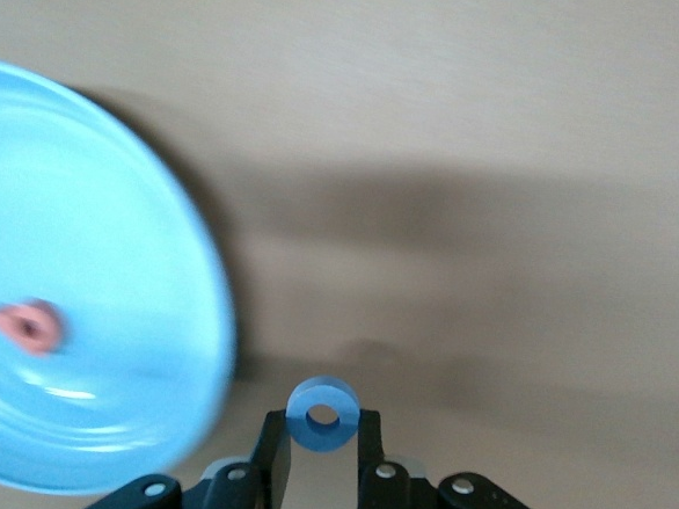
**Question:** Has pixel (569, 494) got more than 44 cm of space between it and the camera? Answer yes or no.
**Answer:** No.

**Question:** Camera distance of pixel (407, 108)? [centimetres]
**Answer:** 17.7

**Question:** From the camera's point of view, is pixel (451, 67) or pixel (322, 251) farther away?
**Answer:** pixel (322, 251)

